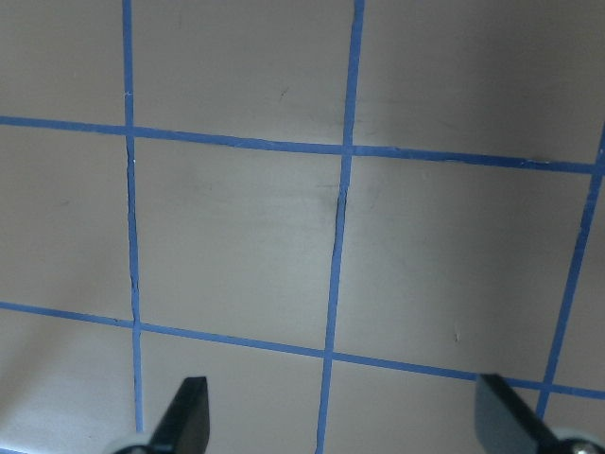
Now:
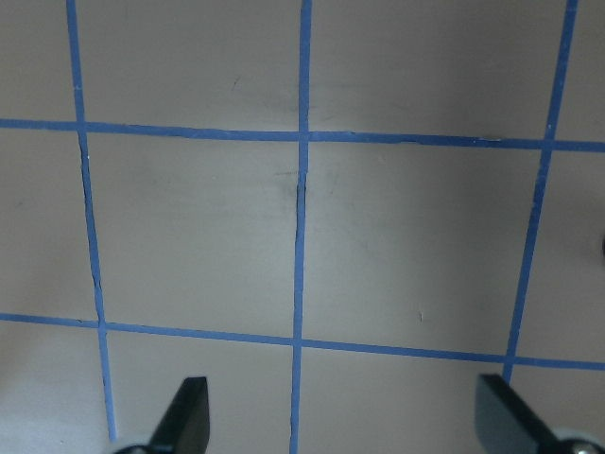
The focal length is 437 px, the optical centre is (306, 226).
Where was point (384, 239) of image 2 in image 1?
[423, 257]
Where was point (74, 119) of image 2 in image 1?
[123, 124]
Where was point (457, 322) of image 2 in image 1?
[493, 345]
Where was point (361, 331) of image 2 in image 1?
[394, 348]
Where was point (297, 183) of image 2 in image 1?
[337, 196]
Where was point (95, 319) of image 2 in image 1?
[130, 319]
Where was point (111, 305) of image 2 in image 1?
[146, 306]
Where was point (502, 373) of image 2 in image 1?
[538, 400]
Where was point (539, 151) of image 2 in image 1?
[589, 176]
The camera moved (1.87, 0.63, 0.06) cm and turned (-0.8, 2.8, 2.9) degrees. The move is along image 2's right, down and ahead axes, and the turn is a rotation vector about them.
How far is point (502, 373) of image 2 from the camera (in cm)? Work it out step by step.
In image 1: (538, 400)
Lens distortion: small
Corrected for the turn = (538, 400) rotated by (0.8, -2.8, -2.9) degrees = (518, 378)
Shift in x = 518 - 502 = 16 px
Pixels from centre = 518 - 306 = 212 px
Depth = (focal length * move right - pixels from centre * move ahead) / shift = (437 * 1.87 - 212 * 0.06) / 16 = (817.19 - 12.72) / 16 = 804.47 / 16 = 50.3 cm
